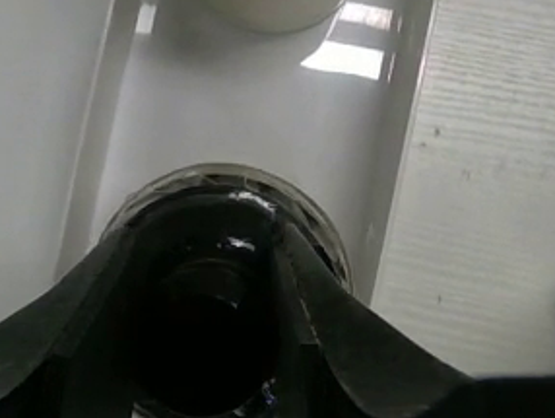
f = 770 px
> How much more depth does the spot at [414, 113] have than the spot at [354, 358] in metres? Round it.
0.18 m.
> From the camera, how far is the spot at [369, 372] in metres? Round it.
0.08 m.
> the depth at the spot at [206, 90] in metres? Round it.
0.27 m.
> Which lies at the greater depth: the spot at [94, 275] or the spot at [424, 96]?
The spot at [424, 96].
